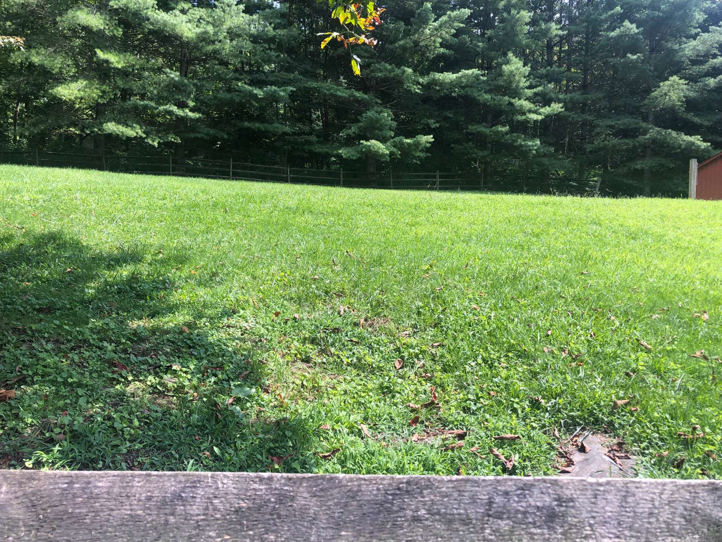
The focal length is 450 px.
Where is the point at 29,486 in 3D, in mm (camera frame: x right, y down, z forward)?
(-874, 567, 1180)

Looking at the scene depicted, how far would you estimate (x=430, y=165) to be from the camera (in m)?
30.2

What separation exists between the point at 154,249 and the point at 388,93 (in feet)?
76.5

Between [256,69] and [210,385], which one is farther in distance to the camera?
[256,69]

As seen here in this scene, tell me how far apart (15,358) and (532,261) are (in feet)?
17.4

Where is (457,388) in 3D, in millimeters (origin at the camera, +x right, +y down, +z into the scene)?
(684, 831, 3180)

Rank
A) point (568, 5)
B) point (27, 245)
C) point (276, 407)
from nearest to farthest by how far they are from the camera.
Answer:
1. point (276, 407)
2. point (27, 245)
3. point (568, 5)

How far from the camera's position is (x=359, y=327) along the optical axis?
399 centimetres

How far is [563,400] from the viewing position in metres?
2.99

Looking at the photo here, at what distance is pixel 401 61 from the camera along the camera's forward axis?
2442 cm

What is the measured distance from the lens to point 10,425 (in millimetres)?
2434

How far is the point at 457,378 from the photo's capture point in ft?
10.8

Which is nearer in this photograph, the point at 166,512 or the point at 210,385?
the point at 166,512

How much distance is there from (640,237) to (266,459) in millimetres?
7205

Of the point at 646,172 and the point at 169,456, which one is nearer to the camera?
the point at 169,456

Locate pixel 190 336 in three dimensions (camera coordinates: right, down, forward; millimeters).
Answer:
(-1392, 536, 3658)

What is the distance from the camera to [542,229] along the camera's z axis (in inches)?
304

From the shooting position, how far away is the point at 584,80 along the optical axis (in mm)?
30438

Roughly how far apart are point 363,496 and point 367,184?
24383 millimetres

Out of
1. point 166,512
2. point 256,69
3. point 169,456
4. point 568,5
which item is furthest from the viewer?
point 568,5

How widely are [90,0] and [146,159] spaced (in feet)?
23.5

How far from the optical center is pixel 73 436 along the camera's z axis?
2445 mm

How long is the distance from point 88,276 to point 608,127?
3028cm
